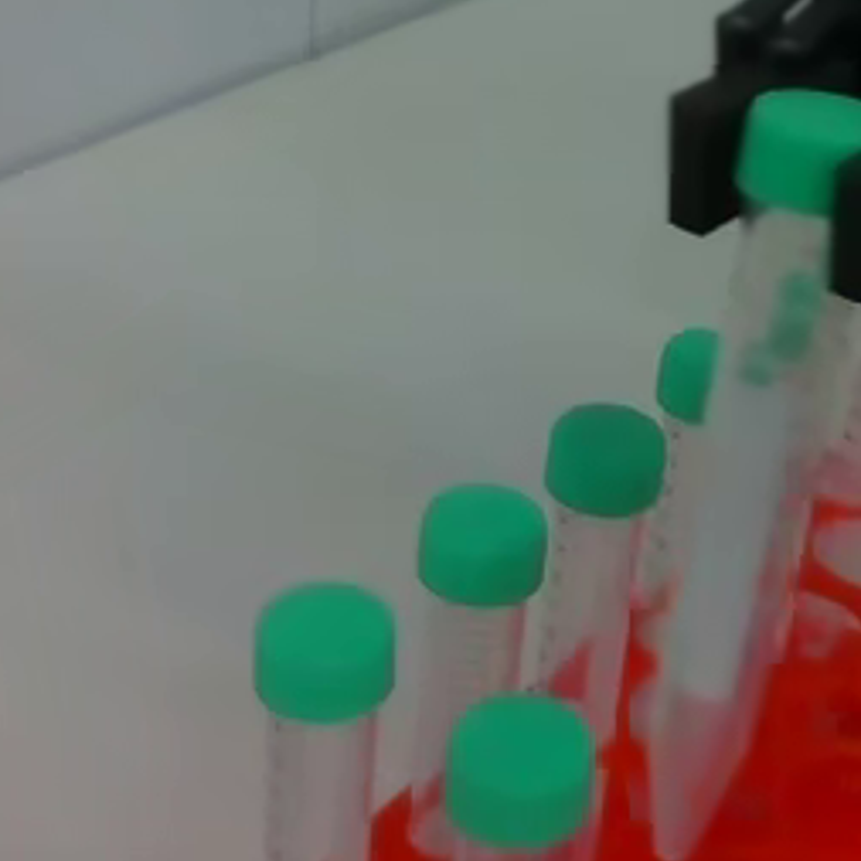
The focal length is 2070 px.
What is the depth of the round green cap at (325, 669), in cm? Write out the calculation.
Physical size ~ 2.1 cm
Edge pixels: (325, 583), (325, 723)
Size in pixels = 723 - 583 = 140 px
Depth = focal length * physical size / size in pixels = 2070 * 2.1 / 140 = 31.1 cm
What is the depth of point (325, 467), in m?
0.552
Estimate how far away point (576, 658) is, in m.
0.386
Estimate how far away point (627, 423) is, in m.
0.368
